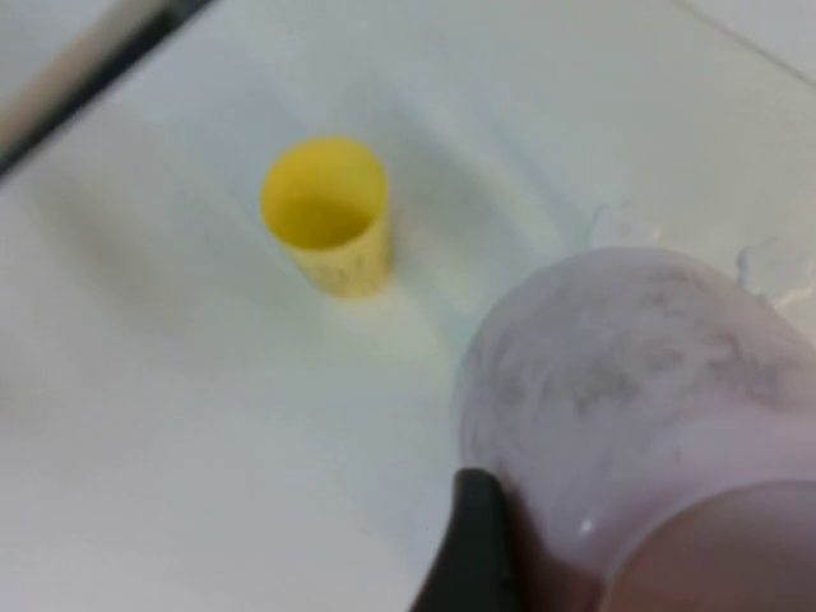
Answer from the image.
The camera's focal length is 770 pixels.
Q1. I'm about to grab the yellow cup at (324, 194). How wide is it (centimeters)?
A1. 7.4

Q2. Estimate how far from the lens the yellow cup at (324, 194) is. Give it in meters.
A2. 0.492

